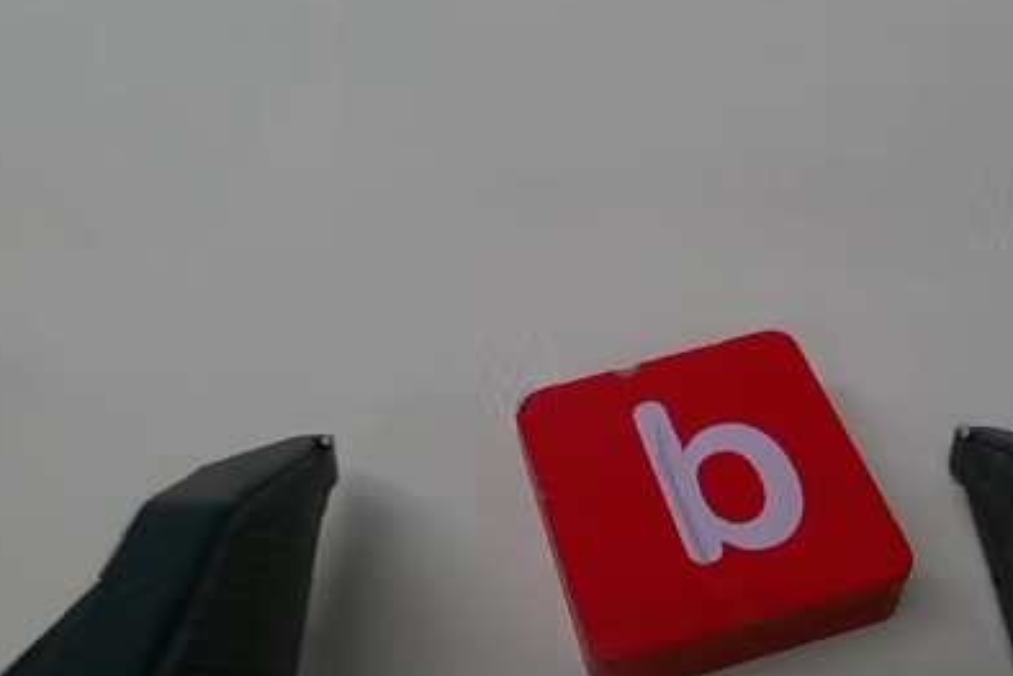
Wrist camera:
Question: Can you estimate how wide the red block near (721, 525) actually is?
A: 8.7 centimetres B: 3.4 centimetres C: 5.4 centimetres D: 13.9 centimetres
Answer: B: 3.4 centimetres

Question: the depth at the red block near (721, 525)?
A: 10.3 centimetres B: 21.9 centimetres
Answer: A: 10.3 centimetres

